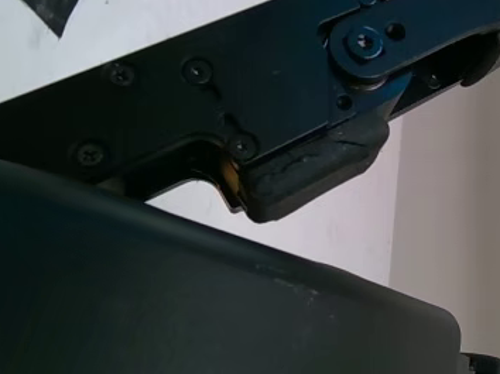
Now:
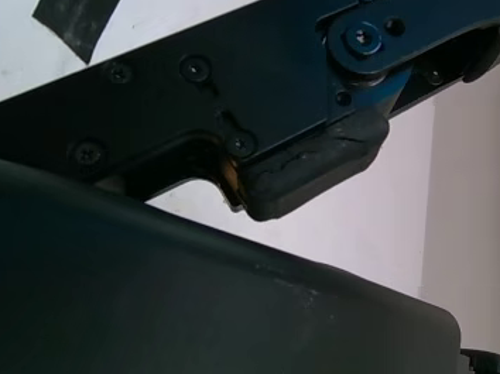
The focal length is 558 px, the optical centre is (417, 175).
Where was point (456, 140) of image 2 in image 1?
[427, 133]
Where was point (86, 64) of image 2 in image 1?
[58, 37]
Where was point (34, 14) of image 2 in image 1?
out of view
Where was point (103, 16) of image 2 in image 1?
out of view
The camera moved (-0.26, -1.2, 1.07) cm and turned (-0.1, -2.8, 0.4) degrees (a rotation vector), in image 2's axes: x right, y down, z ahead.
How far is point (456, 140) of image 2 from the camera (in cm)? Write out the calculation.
Same point in image 1: (427, 133)
Lens distortion: small
Without the rotation = (427, 133) rotated by (0.1, 2.8, -0.4) degrees = (454, 132)
Parallax in y = 132 - 140 = -8 px, too small to triangulate
Depth ≈ 79.0 cm
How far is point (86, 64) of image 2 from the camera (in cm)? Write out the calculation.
Same point in image 1: (58, 37)
Lens distortion: small
Without the rotation = (58, 37) rotated by (0.1, 2.8, -0.4) degrees = (94, 42)
Parallax in y = 42 - 64 = -22 px
Pixels from centre = 42 - 175 = -133 px
Depth = (focal length * move down - pixels from centre * move ahead) / parallax = (558 * (-1.2) - (-133) * 1.07) / (-22) = (-669.6 - (-142.31)) / (-22) = -527.29 / (-22) = 24.0 cm
